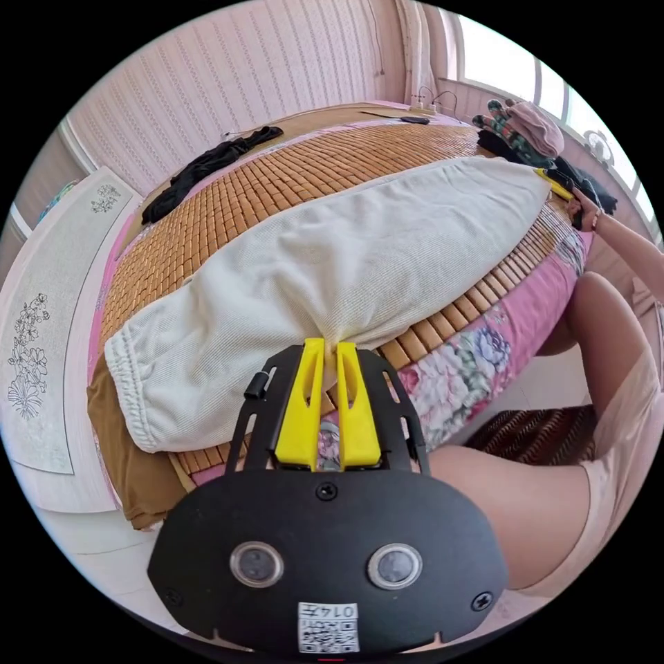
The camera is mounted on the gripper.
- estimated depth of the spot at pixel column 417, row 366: 8.8 inches
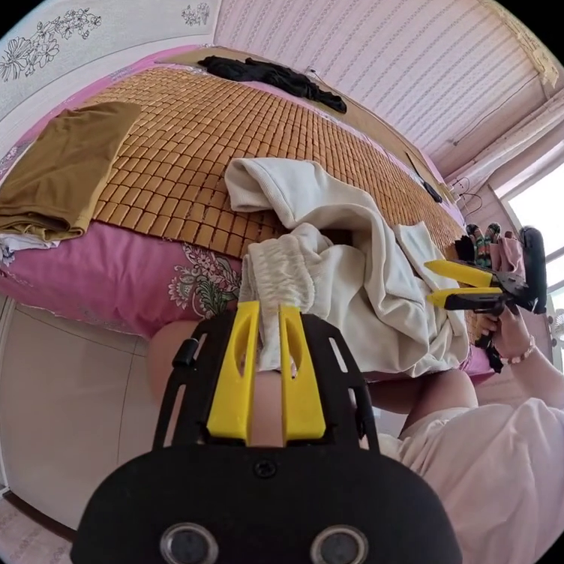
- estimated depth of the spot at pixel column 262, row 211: 16.0 inches
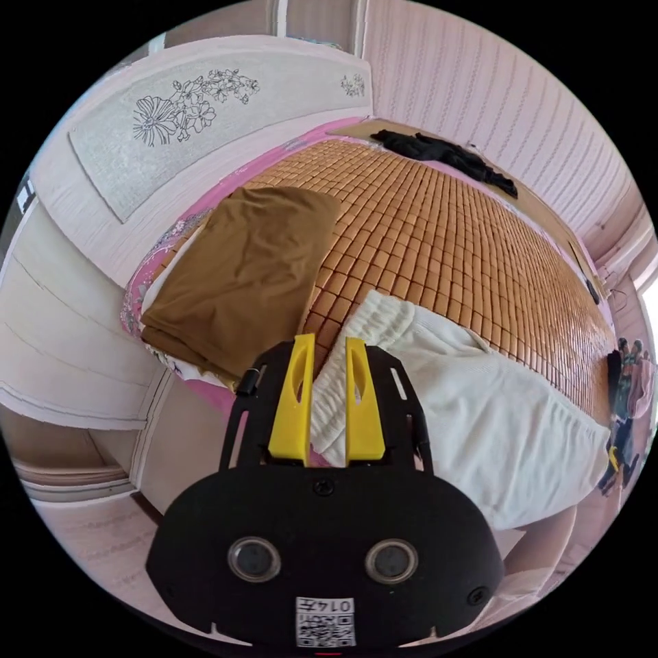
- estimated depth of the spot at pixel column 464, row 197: 18.5 inches
